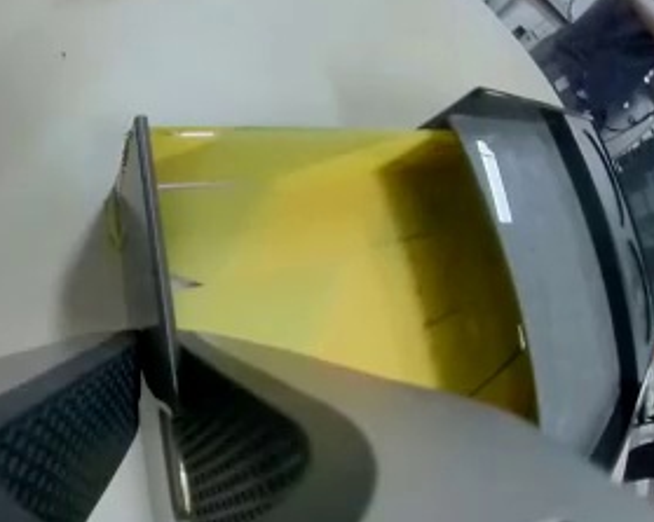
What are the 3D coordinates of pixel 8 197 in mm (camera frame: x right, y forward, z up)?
(-117, 96, 17)

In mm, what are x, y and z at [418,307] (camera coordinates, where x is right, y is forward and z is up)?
(47, 205, -25)

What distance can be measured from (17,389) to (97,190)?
0.300 feet

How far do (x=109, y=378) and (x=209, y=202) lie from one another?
0.277 ft

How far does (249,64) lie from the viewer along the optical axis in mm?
184

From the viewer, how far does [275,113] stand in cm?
18.7

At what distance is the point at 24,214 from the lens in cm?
10.0

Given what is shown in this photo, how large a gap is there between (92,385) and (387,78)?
0.894ft

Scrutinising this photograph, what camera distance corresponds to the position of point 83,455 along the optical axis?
0.251ft

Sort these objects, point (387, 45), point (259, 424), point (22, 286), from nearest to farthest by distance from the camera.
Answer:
point (259, 424)
point (22, 286)
point (387, 45)

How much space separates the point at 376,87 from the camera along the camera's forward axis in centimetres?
24.9

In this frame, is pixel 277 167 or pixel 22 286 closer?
pixel 22 286

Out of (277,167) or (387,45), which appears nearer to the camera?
(277,167)

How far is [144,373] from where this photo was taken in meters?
0.105

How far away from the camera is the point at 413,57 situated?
0.299m

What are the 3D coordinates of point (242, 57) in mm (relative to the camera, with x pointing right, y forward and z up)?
(-41, 182, 117)

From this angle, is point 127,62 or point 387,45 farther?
point 387,45

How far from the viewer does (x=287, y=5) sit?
0.722 ft

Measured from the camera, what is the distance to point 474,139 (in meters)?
0.179

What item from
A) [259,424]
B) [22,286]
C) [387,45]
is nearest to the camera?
[259,424]

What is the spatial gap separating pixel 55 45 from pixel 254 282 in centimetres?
15.2

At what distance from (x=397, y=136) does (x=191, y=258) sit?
10.5 cm

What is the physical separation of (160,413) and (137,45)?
17.1 cm
